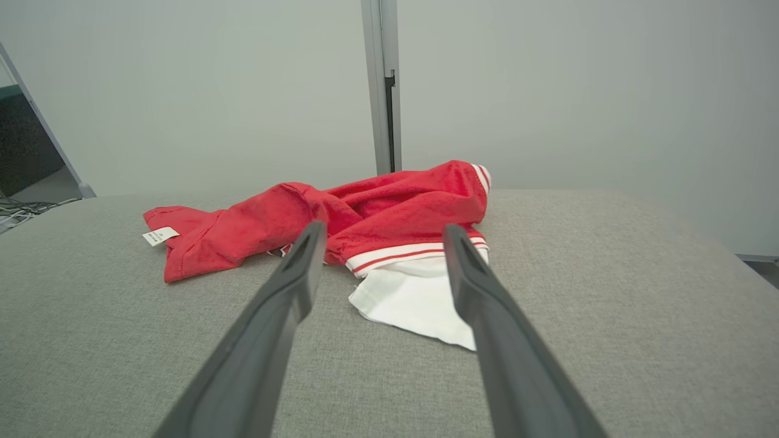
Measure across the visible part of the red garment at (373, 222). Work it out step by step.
Real span ≈ 34.0 cm
Endpoints: (168, 250), (485, 208)
Span in the image = √((485 - 168)² + (250 - 208)²) = 320 px
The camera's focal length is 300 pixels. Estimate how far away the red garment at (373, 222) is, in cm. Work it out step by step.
Distance = focal length · real span / span in the image = 300 · 34.0 / 320 = 31.9 cm
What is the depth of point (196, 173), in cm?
82.9
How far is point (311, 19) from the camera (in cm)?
58.9
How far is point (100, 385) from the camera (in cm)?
21.5
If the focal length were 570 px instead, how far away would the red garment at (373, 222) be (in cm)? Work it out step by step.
Distance = focal length · real span / span in the image = 570 · 34.0 / 320 = 60.6 cm
